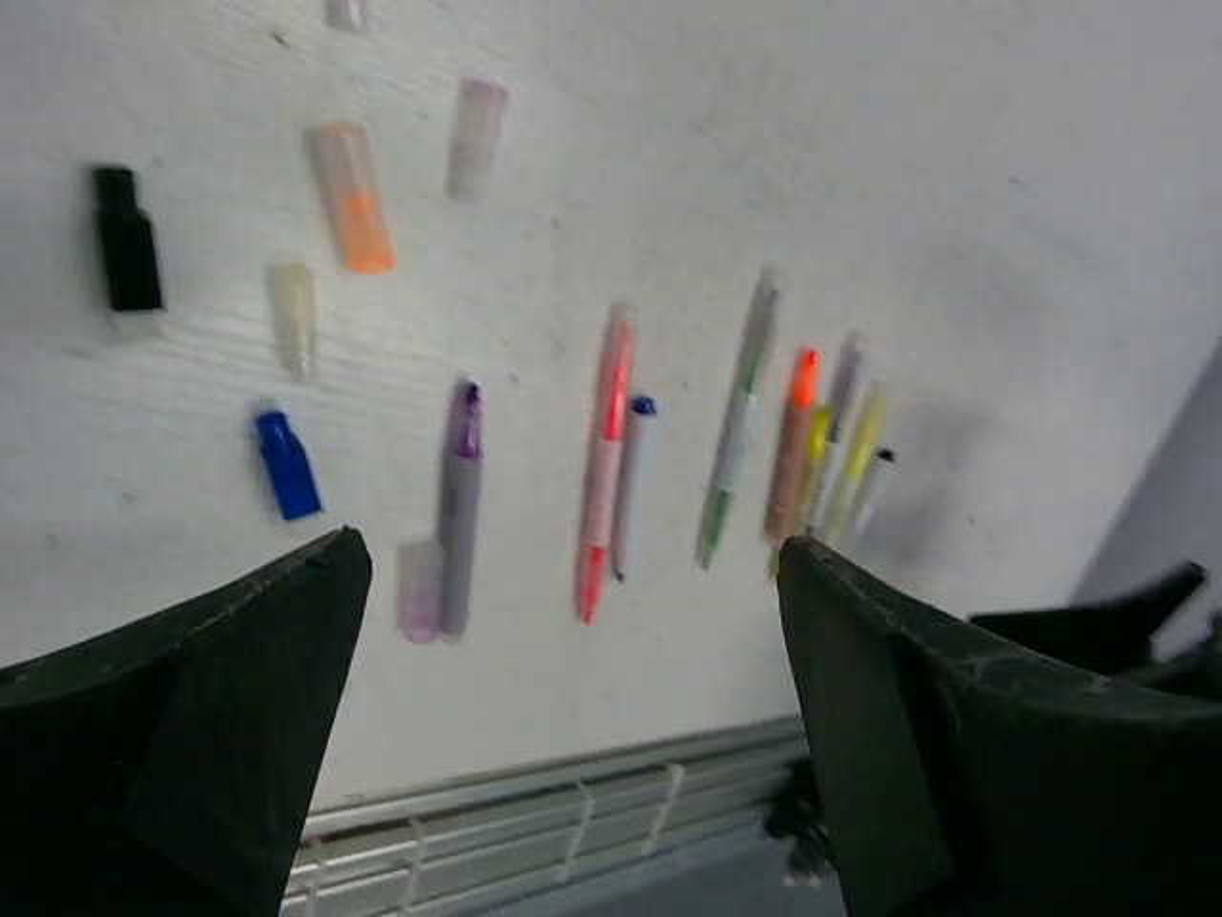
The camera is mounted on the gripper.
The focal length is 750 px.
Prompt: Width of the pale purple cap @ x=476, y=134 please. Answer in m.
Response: 0.014 metres

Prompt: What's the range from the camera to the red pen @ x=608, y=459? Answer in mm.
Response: 299 millimetres

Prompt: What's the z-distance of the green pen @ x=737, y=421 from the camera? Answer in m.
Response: 0.334 metres

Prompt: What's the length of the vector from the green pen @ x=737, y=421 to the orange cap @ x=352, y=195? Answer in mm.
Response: 190 millimetres

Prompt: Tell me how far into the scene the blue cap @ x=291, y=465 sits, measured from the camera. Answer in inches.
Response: 8.8 inches

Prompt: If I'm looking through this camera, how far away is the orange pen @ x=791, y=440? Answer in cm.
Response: 35.9 centimetres

